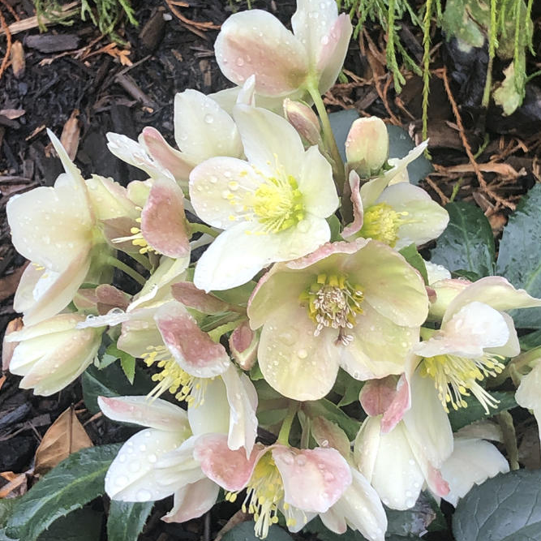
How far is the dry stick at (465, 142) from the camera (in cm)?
54.3
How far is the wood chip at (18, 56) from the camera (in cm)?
60.4
